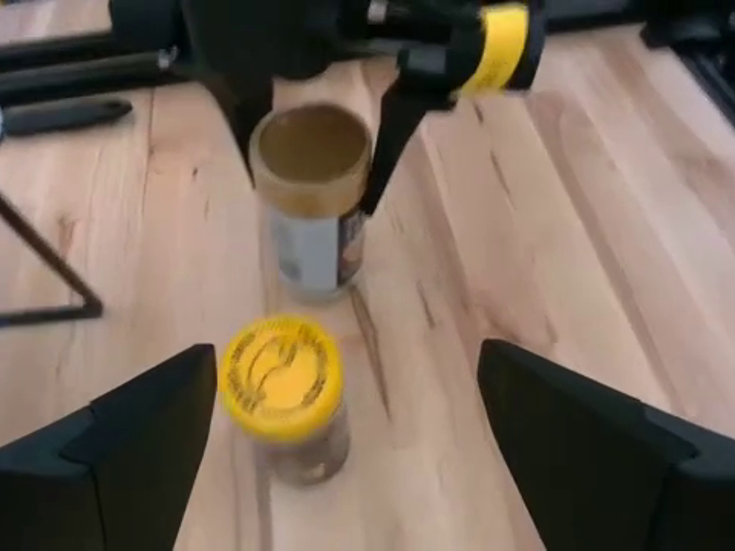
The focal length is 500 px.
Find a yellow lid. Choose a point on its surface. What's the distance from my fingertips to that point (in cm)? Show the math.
Where the fingertips would meet: at (353, 367), depth ≈ 11.0 cm
Yellow lid: at (280, 377), depth ≈ 18.4 cm
Ahead = object depth − fingertip depth = 18.4 − 11.0 = 7.4 cm
Right of the fingertips ≈ -2.0 cm
Down from the fingertips ≈ 1.7 cm
Straight-line distance = √(ahead² + right² + down²) = √(7.4² + (-2.0)² + 1.7²) = 7.9 cm
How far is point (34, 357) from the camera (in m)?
0.324
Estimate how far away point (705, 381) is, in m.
0.278
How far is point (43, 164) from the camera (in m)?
0.423
